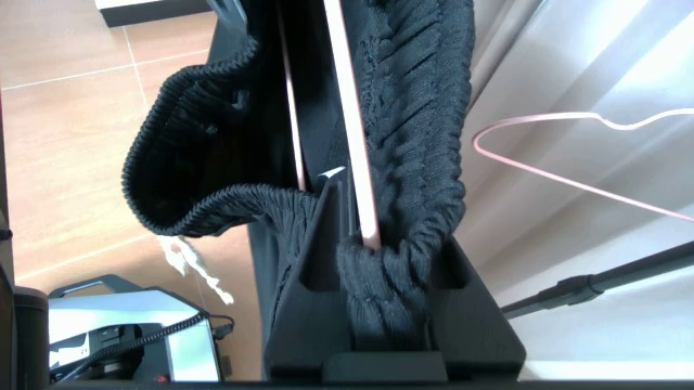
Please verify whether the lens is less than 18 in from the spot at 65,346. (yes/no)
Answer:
no
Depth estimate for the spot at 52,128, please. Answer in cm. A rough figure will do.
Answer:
129
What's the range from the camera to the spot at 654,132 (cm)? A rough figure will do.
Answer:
59
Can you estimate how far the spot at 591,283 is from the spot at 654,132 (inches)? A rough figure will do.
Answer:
13
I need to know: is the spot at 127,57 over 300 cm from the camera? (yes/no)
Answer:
no
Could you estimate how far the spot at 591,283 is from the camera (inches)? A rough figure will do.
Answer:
18
